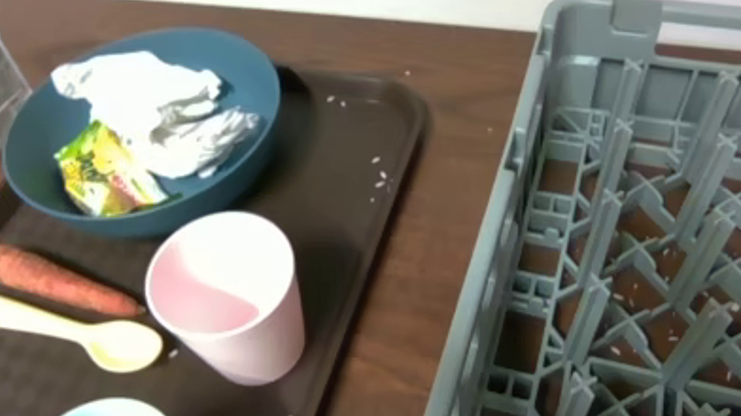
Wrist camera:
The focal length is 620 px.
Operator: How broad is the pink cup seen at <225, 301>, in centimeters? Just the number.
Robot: 9.5
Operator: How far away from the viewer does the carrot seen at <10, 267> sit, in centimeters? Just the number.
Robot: 40.2
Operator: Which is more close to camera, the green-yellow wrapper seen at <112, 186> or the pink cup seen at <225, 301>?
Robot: pink cup
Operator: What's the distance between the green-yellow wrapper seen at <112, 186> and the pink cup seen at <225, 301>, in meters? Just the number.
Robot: 0.166
